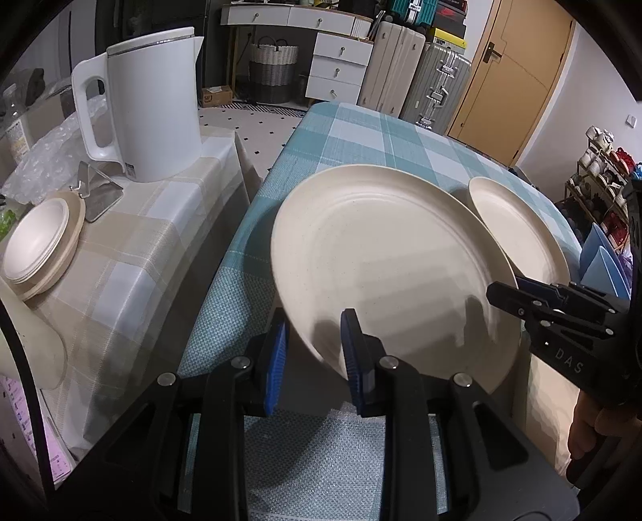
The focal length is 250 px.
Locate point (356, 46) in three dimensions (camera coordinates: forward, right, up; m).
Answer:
(1.184, 0.276, 1.352)

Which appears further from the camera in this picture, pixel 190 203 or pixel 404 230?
pixel 190 203

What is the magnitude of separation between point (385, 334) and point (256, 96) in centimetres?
195.7

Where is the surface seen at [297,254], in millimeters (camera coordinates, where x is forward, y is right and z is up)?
(154, -11, -2)

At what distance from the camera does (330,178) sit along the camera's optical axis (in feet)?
0.63

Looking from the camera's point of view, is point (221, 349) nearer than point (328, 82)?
Yes

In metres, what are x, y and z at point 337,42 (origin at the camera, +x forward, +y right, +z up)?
(1.186, 0.150, 1.387)

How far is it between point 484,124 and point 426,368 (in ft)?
8.83

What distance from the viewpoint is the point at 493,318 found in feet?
0.52

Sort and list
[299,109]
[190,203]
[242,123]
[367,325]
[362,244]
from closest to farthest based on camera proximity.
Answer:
[367,325]
[362,244]
[190,203]
[242,123]
[299,109]

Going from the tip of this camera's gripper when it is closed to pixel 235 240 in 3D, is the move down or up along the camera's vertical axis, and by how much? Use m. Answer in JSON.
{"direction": "up", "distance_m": 0.043}

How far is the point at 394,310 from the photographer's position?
0.15m

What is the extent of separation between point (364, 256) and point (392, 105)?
1735 mm

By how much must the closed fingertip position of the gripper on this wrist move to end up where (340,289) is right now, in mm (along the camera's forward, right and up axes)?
(24, 17, 10)

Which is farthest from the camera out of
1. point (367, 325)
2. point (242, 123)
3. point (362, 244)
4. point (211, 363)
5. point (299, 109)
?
point (299, 109)

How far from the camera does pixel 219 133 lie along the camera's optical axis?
17.92 inches

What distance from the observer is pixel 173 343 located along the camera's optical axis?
32.7 cm

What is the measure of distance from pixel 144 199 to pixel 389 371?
38.7 cm

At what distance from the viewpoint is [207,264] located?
436mm

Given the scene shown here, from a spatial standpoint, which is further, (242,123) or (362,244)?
(242,123)

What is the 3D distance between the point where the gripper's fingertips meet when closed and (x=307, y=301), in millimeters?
11

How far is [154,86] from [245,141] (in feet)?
3.52

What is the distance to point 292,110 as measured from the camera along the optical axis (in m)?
1.61

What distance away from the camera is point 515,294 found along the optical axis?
13.6cm

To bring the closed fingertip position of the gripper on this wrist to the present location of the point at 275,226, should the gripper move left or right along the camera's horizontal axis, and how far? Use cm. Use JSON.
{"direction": "left", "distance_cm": 2.3}

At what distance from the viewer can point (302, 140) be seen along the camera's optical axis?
0.962ft

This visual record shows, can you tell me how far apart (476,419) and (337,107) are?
1.596 feet
